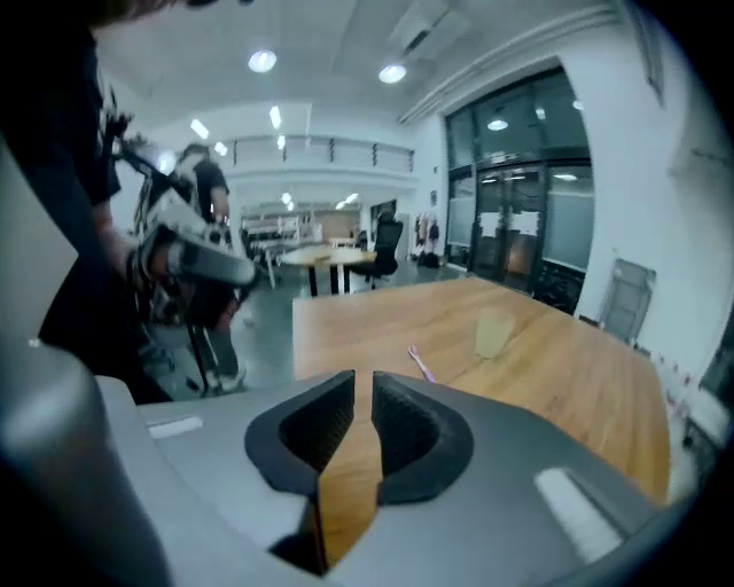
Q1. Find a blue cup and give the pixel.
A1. I don't see the blue cup anywhere in the frame.

